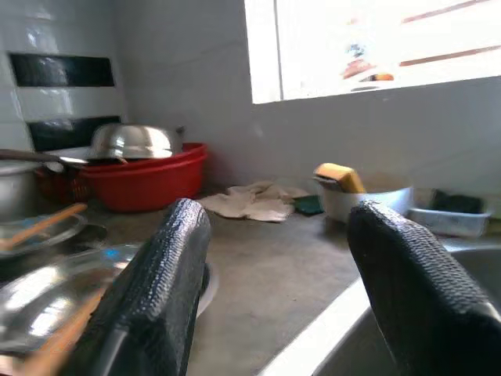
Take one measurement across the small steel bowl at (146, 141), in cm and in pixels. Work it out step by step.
Real span ≈ 19.4 cm
Edge pixels: (92, 141), (180, 141)
Apparent span = 180 - 92 = 88 px
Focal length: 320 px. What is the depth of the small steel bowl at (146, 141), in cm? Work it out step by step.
Distance = focal length * real span / apparent span = 320 * 19.4 / 88 = 70.5 cm
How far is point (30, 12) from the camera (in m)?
0.90
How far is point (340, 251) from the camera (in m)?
0.39
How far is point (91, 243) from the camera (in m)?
0.44
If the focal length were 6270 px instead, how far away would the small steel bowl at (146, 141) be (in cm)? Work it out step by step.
Distance = focal length * real span / apparent span = 6270 * 19.4 / 88 = 1382.2 cm
